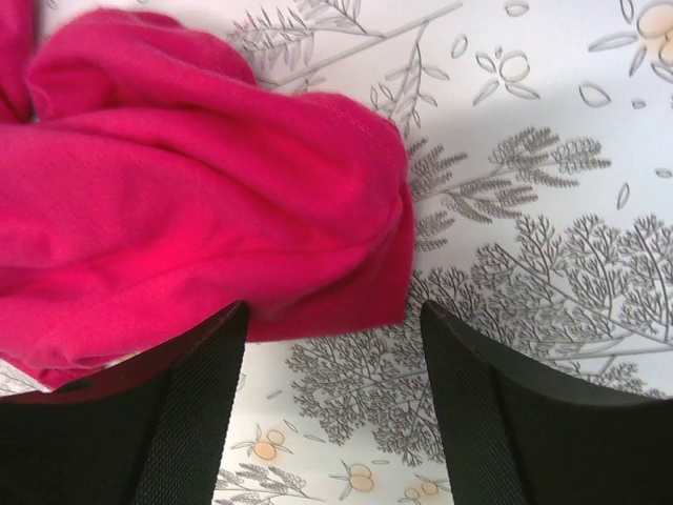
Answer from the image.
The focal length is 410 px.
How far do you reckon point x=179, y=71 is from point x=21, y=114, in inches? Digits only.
3.9
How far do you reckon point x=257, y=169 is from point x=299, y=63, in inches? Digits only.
1.9
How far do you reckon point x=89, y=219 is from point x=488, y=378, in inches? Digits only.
5.0
